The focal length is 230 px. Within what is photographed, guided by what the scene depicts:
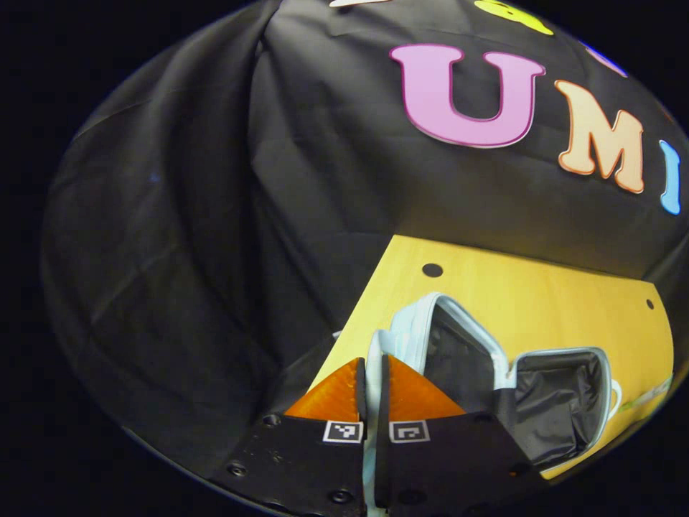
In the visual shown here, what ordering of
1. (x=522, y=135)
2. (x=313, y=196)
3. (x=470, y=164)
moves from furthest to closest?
(x=313, y=196) > (x=470, y=164) > (x=522, y=135)

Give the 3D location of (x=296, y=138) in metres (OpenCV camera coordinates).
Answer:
(-0.149, -0.389, 0.569)

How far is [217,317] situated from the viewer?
0.540m

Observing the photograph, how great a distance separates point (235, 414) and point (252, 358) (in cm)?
25.7

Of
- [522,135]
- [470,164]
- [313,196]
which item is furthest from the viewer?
[313,196]

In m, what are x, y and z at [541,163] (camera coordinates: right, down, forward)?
(0.461, -0.272, 0.354)

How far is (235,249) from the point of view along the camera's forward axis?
0.587m

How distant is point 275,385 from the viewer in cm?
72.5

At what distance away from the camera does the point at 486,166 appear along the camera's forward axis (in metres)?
0.439

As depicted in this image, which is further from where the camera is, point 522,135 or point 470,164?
point 470,164

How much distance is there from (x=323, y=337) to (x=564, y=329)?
901 mm

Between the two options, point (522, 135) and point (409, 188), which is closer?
point (522, 135)

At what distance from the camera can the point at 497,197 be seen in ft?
1.573

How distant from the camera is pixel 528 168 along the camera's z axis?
1.254 feet

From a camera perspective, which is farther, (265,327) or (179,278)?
(265,327)

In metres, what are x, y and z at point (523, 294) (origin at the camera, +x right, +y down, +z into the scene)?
(0.428, 0.097, 0.425)

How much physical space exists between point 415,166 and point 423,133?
10.4 centimetres

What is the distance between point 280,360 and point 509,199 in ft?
3.166

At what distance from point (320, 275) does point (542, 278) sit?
742mm

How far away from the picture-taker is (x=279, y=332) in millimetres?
771

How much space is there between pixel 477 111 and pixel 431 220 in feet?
1.225

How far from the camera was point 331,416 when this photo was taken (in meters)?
0.074

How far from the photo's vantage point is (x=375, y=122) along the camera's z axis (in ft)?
1.571
